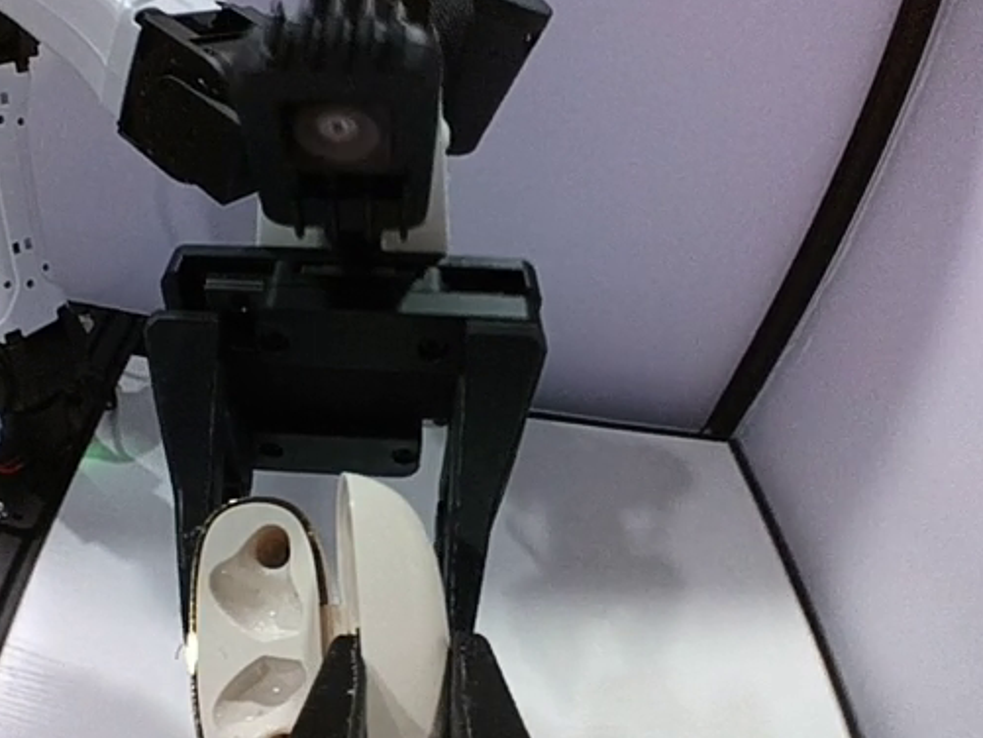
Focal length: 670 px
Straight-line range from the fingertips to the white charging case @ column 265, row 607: 1.1 in.
